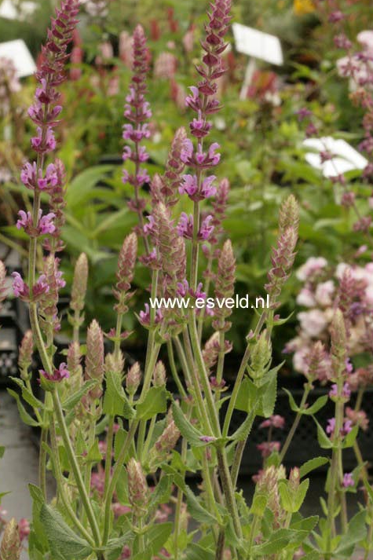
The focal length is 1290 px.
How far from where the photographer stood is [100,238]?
4.06m

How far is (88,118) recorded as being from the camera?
18.6ft

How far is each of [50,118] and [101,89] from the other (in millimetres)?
4382

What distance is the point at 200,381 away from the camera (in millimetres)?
1331

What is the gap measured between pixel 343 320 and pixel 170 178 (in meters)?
0.30

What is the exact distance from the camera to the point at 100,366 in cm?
144

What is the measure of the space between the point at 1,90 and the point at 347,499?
220cm

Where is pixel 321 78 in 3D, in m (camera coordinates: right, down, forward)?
(0.53, -0.80, 5.09)

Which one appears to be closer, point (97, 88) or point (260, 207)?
point (260, 207)

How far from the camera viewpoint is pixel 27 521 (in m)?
2.35

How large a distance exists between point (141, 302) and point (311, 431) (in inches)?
27.0

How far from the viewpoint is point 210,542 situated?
1.76m

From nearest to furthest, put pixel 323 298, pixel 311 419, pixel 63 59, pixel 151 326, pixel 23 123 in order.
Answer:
1. pixel 63 59
2. pixel 151 326
3. pixel 323 298
4. pixel 311 419
5. pixel 23 123

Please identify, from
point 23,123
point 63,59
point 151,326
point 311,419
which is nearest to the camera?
point 63,59

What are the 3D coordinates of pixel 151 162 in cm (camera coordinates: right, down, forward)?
(-13, -43, 475)

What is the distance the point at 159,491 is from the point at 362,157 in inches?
85.2

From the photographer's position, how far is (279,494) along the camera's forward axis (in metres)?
1.55

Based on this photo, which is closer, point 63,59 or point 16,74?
point 63,59

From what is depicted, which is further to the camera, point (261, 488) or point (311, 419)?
point (311, 419)

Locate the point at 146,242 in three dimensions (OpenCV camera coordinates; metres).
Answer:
(-0.06, -0.05, 1.78)

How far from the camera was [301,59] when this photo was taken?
763 cm

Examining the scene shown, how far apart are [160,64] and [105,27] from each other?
1431mm

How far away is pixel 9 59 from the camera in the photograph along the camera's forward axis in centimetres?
482
